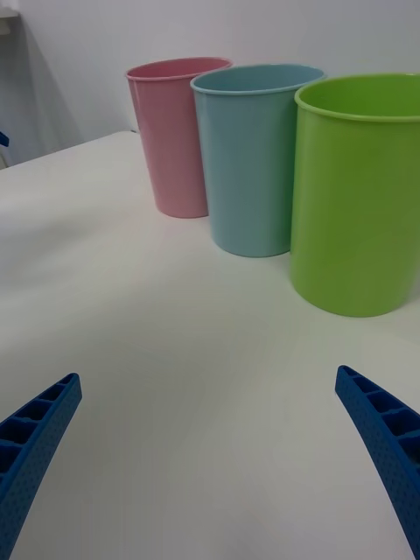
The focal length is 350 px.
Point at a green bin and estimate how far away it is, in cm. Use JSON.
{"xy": [356, 219], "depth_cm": 32.1}
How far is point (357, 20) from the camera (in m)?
0.47
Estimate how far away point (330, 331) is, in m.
0.39
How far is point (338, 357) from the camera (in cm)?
35.8
